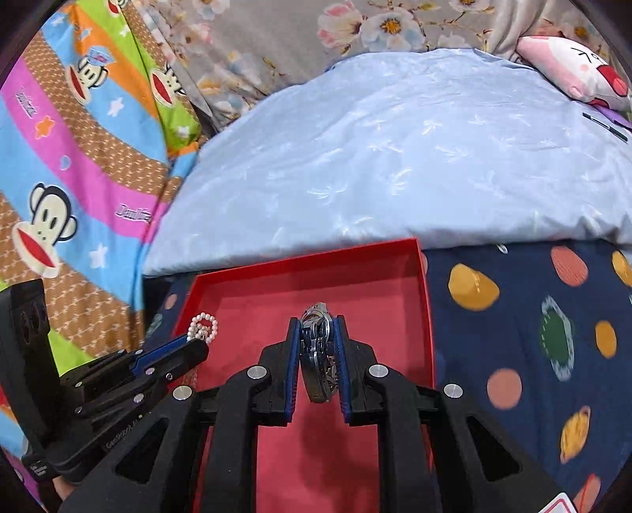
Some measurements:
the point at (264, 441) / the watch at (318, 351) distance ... 12.8 cm.
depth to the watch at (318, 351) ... 11.5 cm.
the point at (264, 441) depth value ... 16.6 cm.
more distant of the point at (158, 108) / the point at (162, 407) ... The point at (158, 108).
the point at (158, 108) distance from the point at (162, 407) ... 94.9 cm.
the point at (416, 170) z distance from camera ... 24.7 cm.
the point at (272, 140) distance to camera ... 48.1 cm.
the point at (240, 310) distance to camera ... 26.8 cm.
